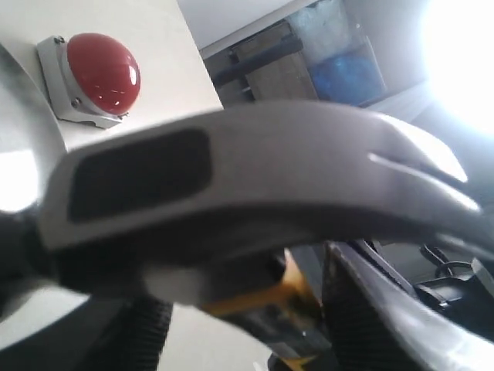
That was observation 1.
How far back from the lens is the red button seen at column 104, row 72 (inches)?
14.8 inches
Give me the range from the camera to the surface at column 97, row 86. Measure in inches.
14.7 inches
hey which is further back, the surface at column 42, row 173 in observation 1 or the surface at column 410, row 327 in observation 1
the surface at column 42, row 173 in observation 1
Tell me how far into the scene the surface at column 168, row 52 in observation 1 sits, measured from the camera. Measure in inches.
27.3 inches
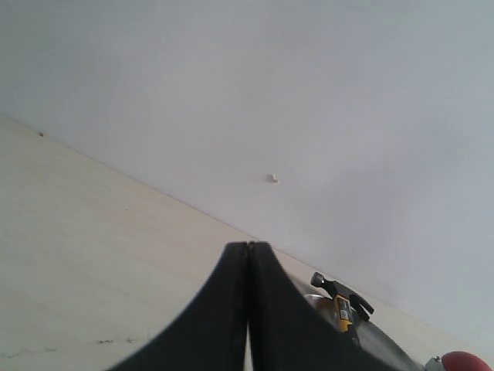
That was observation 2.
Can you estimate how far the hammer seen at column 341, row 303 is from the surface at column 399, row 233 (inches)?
7.5 inches
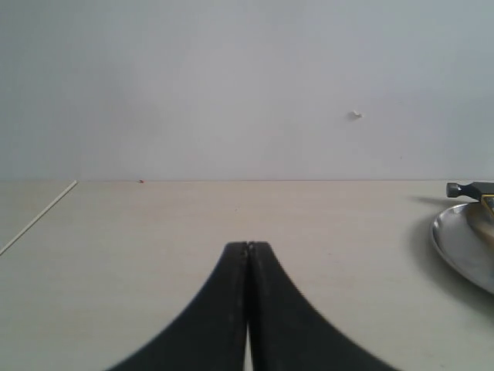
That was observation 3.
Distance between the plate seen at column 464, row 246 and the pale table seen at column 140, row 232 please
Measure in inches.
17.5 inches
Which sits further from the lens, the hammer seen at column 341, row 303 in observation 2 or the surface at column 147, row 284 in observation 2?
the hammer seen at column 341, row 303 in observation 2
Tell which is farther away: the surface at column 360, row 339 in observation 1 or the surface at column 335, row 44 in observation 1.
the surface at column 335, row 44 in observation 1
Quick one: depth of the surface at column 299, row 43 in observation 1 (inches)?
84.6 inches
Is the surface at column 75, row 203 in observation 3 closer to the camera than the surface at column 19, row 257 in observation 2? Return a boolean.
false
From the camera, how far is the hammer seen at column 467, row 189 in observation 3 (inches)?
23.9 inches
